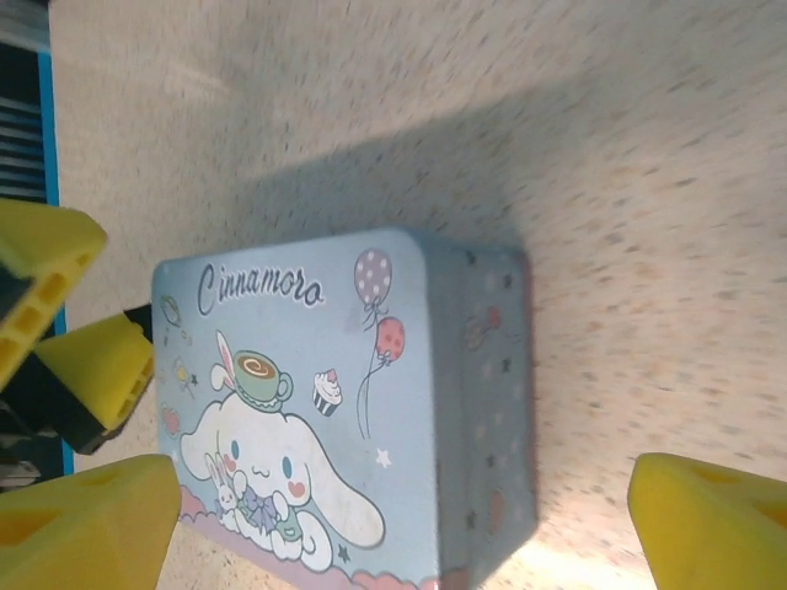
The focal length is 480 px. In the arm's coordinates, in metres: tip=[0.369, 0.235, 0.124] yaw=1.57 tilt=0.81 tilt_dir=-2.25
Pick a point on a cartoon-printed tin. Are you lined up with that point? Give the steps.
Cartoon-printed tin: pixel (342, 377)
Spot straight below the gripper: (593, 392)
Offset right in the picture ≈ -0.055 m
Offset up in the picture ≈ 0.011 m
Picture right, in the arm's axes = (cos(yaw), sin(yaw)) = (cos(1.57), sin(1.57)) = (0.001, 1.000)
Picture up, in the arm's axes = (-sin(yaw), cos(yaw)) = (-1.000, 0.001)
Move = offset right × picture right + offset up × picture up = -0.055 × (0.001, 1.000) + 0.011 × (-1.000, 0.001) = (-0.011, -0.055) m
Target = tip + move = (0.369, 0.235) + (-0.011, -0.055) = (0.358, 0.180) m
Length of the move = √((-0.011)² + (-0.055)²) = 0.056 m
Lined up (within 0.02 m)? 0.056 ≥ 0.02, so no
